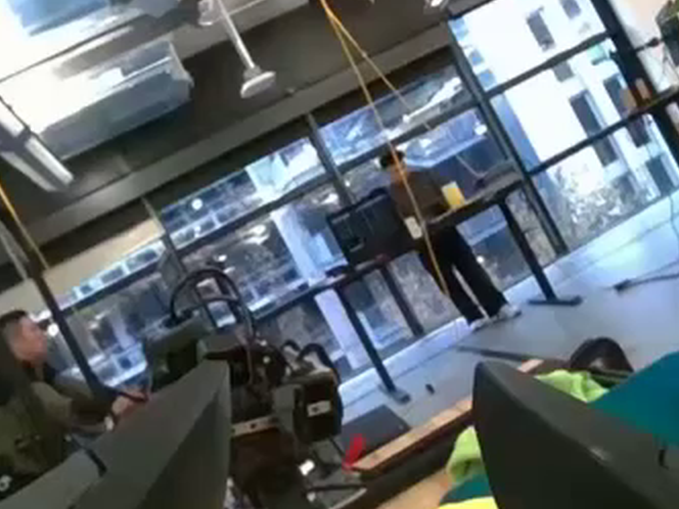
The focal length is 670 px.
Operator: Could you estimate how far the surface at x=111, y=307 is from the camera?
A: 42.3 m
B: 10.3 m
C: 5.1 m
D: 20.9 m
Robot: C
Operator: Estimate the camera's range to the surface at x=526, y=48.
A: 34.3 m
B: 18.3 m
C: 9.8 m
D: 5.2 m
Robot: D
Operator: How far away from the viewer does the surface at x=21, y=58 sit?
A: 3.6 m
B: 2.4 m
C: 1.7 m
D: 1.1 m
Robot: A
